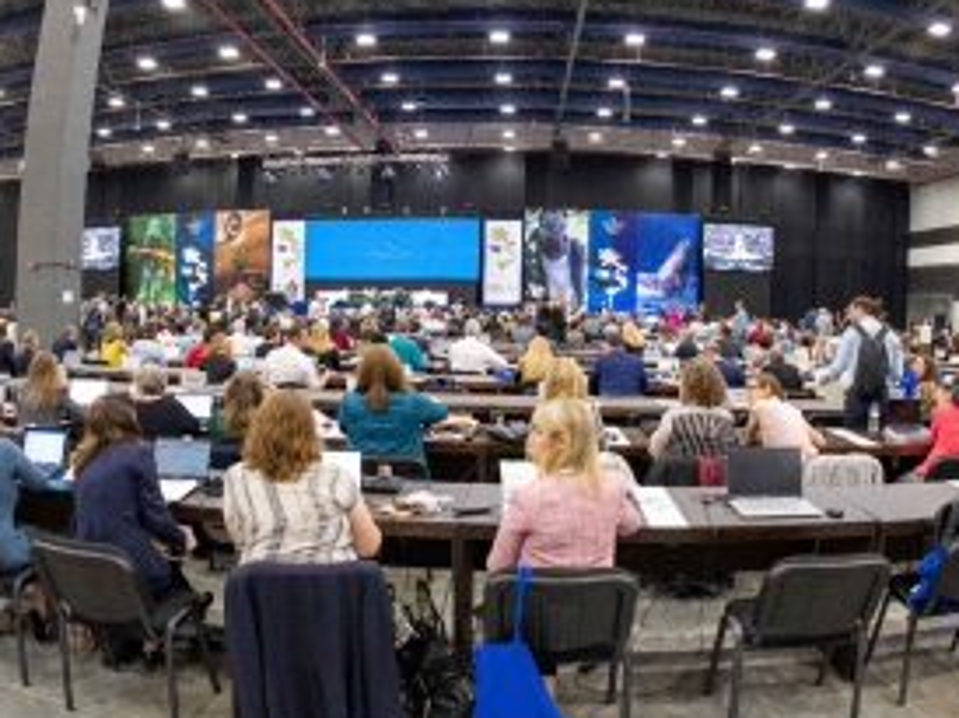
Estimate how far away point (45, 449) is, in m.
4.48
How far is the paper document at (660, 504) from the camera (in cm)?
382.2
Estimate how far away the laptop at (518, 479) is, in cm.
386.1
